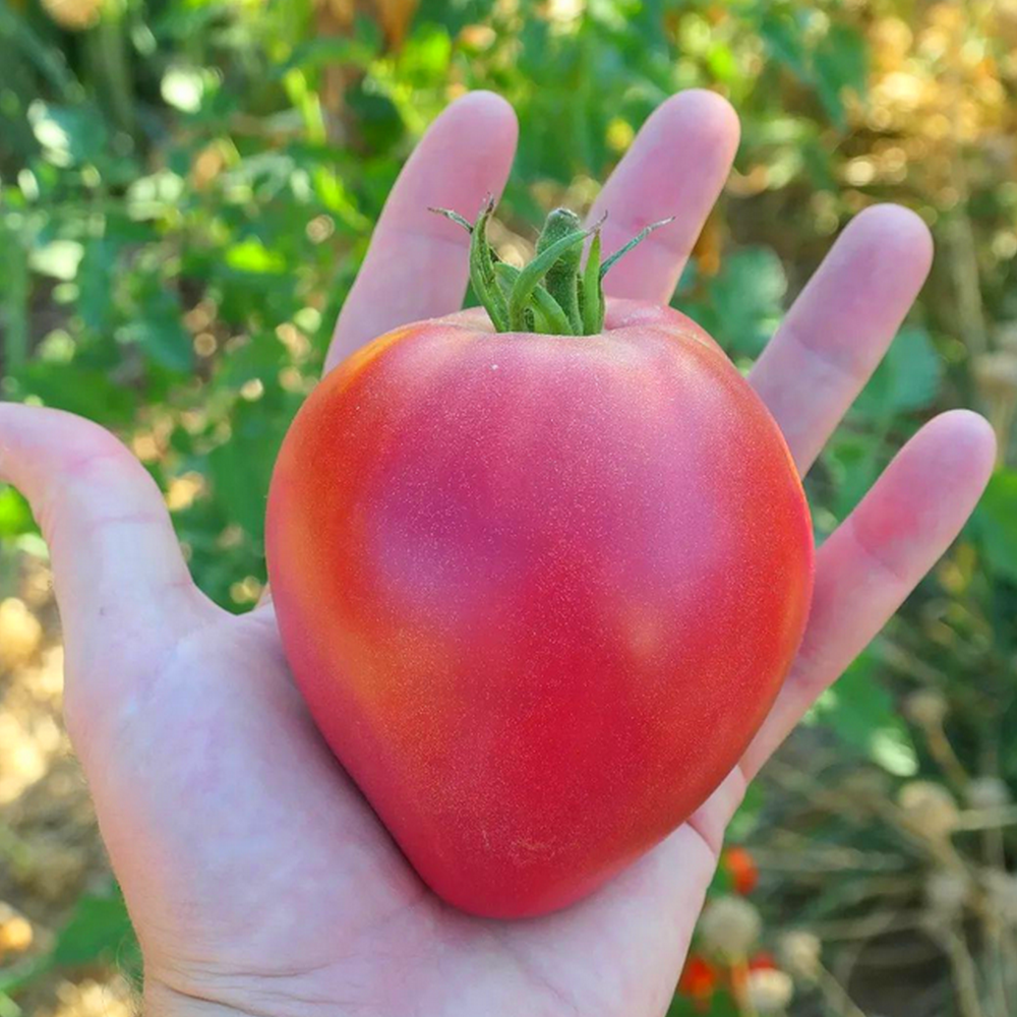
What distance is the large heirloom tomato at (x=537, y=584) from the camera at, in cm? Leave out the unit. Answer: 24.9
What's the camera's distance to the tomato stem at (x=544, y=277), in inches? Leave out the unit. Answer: 10.3
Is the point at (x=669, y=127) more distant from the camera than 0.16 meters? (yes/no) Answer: yes
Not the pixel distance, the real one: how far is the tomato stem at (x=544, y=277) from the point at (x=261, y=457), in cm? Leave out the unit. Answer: 9.7
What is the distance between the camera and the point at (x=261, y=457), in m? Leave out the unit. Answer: 0.339
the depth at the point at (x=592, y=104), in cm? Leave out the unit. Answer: 35.7
